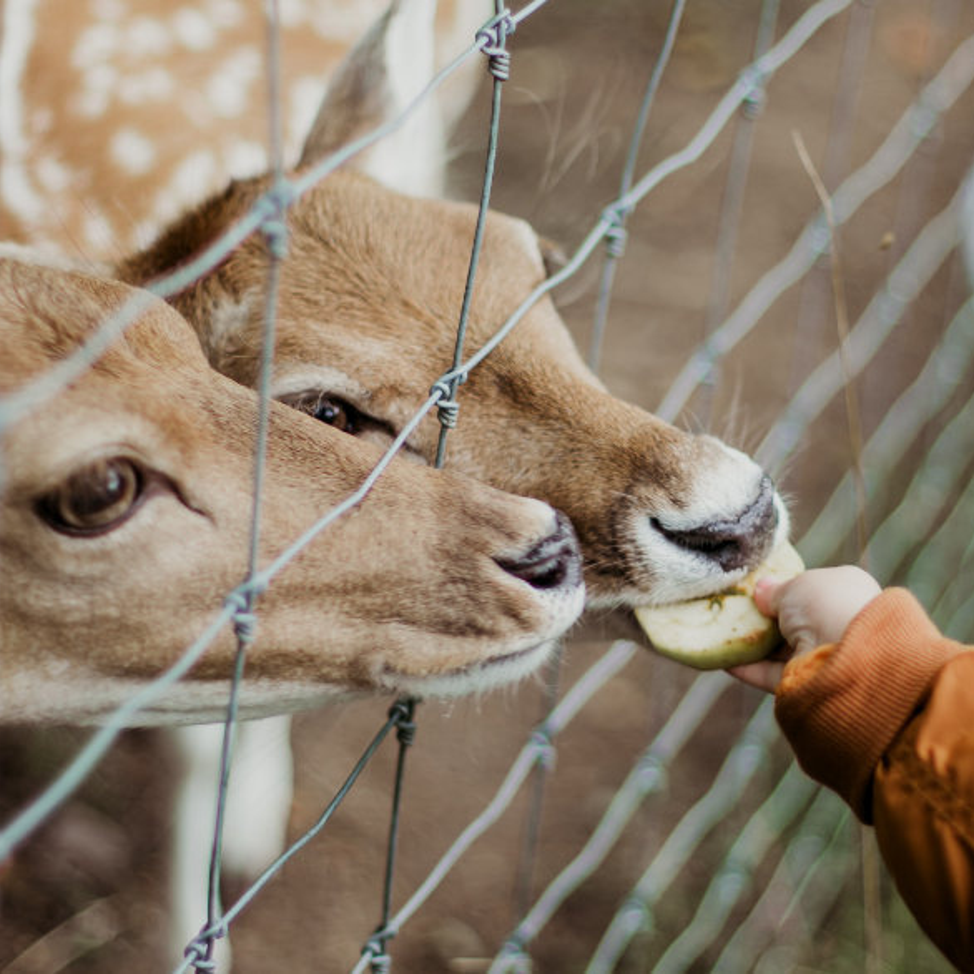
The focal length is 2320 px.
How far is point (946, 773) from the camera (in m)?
0.809
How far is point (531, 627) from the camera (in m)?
0.874
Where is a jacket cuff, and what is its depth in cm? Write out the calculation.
Position in the image: (861, 693)
Edge pixels: (810, 775), (916, 599)
Size in pixels = sqrt((916 - 810)^2 + (775 - 599)^2) = 205 px
Real size ≈ 7.4 cm
Depth = focal length * real size / size in pixels = 2320 * 7.4 / 205 = 83.7 cm
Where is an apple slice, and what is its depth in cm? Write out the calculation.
Position in the image: (720, 620)
Edge pixels: (657, 650), (801, 570)
Size in pixels = sqrt((801 - 657)^2 + (650 - 570)^2) = 165 px
Real size ≈ 6.6 cm
Depth = focal length * real size / size in pixels = 2320 * 6.6 / 165 = 92.8 cm
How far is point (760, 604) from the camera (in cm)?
93.0
